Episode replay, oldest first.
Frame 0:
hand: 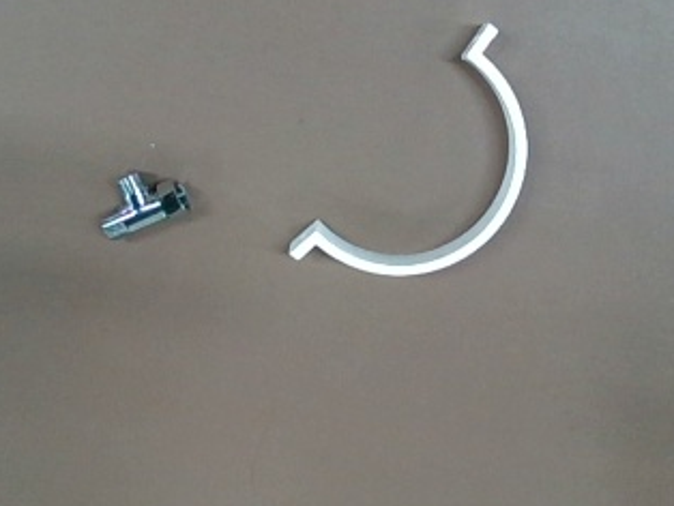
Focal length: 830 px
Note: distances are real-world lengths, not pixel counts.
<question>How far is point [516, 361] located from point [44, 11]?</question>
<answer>about 15.6 inches</answer>
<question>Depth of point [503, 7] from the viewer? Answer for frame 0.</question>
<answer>about 20.9 inches</answer>
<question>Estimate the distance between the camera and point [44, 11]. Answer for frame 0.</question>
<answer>about 20.8 inches</answer>
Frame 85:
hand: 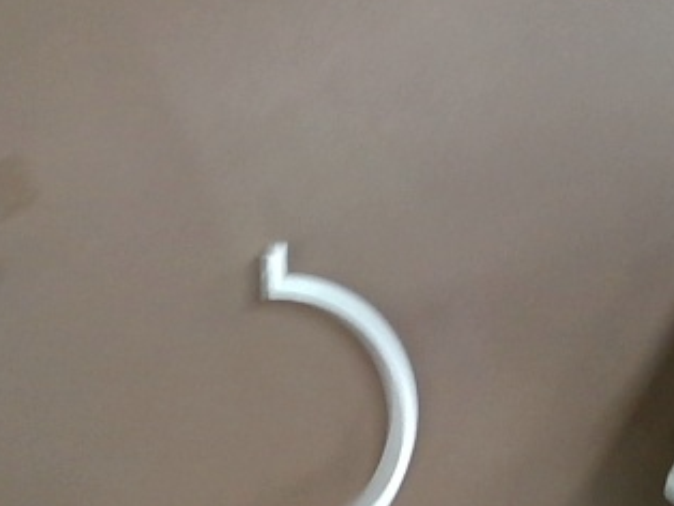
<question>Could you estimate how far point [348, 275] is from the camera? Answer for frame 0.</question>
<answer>about 22.5 inches</answer>
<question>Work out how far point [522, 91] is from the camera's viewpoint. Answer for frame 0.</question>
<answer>about 21.4 inches</answer>
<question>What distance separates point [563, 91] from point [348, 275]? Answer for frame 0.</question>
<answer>about 7.4 inches</answer>
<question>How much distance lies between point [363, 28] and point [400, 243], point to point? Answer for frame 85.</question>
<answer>about 5.3 inches</answer>
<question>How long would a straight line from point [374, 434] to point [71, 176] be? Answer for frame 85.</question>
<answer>about 9.1 inches</answer>
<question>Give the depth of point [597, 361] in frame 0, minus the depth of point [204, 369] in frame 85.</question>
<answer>4.4 inches</answer>
